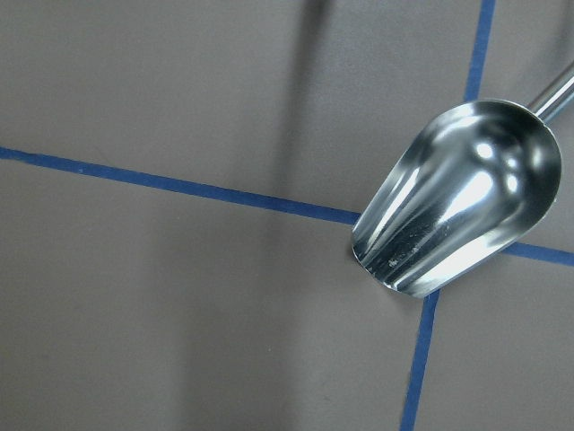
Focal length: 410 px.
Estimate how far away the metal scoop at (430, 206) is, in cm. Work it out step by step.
Physical size ~ 14.9 cm
Opposite edges: (355, 254), (551, 131)
Size in pixels = sqrt((551 - 355)**2 + (254 - 131)**2) = 231 px
Distance = focal length * physical size / size in pixels = 410 * 14.9 / 231 = 26.4 cm
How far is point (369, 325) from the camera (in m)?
0.314
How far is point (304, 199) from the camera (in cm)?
32.0
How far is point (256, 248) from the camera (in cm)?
32.2
